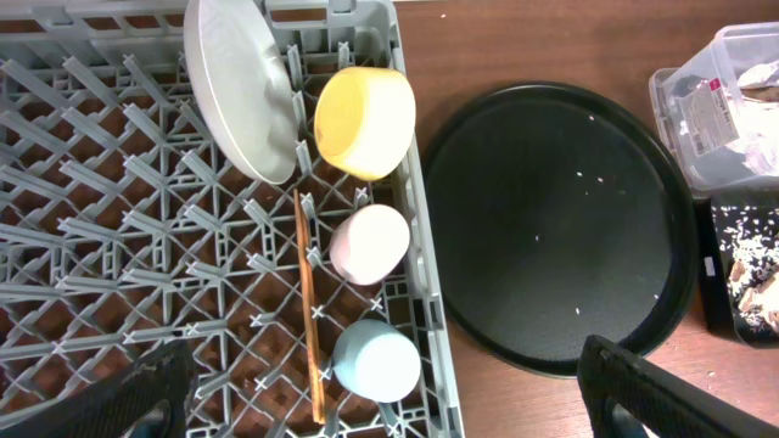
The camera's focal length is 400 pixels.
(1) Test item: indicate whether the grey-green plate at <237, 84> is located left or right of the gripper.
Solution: Left
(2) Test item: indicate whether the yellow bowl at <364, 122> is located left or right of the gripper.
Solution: Left
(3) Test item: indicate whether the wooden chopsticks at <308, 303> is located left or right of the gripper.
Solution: Left
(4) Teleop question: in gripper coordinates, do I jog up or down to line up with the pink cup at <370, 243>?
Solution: Down
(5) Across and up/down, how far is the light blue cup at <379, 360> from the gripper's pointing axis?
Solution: Left by 0.009 metres, down by 0.180 metres
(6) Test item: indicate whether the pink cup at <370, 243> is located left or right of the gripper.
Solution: Left
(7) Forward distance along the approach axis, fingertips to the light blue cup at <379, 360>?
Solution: About 0.175 metres
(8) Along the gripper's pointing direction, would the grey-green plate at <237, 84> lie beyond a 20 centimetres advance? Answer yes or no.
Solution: Yes
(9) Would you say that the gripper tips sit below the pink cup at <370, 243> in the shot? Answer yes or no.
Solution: Yes
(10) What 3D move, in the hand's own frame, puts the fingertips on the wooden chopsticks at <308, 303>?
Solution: Left by 0.085 metres, down by 0.185 metres, forward by 0.258 metres
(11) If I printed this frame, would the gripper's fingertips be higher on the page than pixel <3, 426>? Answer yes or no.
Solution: Yes
